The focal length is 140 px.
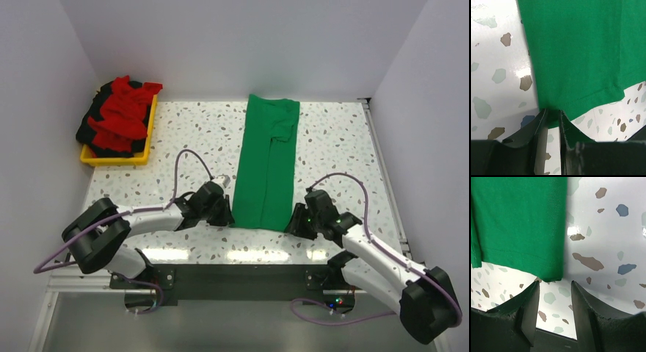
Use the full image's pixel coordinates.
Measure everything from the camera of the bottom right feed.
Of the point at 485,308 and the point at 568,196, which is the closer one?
the point at 568,196

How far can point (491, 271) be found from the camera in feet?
0.678

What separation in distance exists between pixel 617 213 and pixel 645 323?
0.096 metres

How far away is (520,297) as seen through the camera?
9.5 cm

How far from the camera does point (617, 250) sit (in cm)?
12.1

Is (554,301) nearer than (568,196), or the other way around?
(568,196)

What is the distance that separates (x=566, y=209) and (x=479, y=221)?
105mm

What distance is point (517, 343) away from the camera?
68 mm

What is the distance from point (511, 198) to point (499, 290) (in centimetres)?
14.0

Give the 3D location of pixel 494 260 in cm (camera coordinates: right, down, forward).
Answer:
(-8.1, -0.5, 17.9)

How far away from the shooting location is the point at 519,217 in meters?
0.140

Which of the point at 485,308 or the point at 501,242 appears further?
the point at 485,308

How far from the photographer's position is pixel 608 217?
0.113 metres

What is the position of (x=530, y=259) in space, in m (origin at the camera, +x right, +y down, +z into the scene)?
(-0.030, -0.006, 0.154)

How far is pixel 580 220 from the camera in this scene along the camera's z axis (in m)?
0.123

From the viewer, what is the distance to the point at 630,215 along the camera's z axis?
0.349ft

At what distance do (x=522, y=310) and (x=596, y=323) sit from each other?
0.039m

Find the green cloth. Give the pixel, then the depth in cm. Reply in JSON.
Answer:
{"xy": [510, 220], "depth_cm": 14.6}
